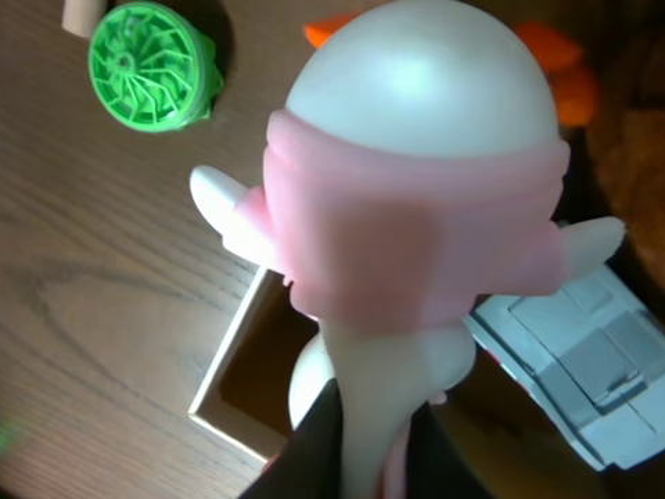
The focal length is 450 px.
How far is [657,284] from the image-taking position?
140mm

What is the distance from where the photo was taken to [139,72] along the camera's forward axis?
0.622 ft

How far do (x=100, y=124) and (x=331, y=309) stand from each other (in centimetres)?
19.8

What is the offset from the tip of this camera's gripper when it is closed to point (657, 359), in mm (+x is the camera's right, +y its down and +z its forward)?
(90, -1, 32)

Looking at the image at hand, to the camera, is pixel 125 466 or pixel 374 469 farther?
pixel 125 466

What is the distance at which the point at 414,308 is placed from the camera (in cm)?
8.3

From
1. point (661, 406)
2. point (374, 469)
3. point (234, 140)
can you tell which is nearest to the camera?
point (374, 469)

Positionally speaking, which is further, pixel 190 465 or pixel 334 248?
pixel 190 465

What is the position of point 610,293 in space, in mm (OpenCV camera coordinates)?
(87, 14, 134)

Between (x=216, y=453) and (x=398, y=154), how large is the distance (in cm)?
24.6

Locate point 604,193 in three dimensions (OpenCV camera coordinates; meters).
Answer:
(0.093, -0.019, 0.146)

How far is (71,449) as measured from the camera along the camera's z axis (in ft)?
0.95

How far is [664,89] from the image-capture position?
0.397ft

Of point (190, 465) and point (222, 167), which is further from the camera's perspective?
point (190, 465)

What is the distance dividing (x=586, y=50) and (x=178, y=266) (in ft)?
0.70

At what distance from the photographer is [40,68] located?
229 millimetres

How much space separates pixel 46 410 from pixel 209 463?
10.6 cm

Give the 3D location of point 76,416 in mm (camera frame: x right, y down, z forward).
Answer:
(-153, 100, 281)

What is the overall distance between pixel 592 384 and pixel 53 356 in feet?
0.93

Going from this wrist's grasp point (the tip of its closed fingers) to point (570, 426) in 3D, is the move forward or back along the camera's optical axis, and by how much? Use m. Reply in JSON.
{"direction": "forward", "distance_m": 0.045}

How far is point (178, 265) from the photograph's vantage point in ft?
0.79

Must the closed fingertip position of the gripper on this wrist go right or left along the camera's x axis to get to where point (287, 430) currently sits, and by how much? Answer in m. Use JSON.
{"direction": "left", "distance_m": 0.021}

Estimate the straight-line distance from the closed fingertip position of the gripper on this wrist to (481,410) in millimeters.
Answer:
145

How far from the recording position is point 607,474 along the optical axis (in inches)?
8.11

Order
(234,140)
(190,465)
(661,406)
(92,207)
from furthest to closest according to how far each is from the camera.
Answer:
(190,465) → (92,207) → (234,140) → (661,406)

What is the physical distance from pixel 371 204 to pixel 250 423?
0.09 meters

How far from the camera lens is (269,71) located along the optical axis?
20.5cm
